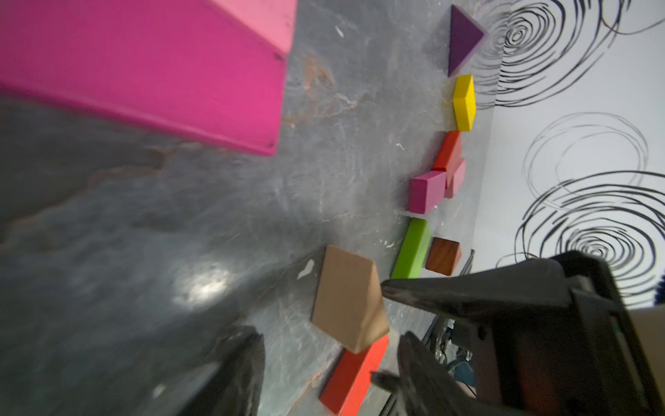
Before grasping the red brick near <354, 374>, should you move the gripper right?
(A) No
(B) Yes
B
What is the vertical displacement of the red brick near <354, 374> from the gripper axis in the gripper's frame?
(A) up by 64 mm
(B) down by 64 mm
B
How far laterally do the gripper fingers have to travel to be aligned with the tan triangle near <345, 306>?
right by 8 mm
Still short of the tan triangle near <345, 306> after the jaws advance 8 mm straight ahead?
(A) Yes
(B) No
A
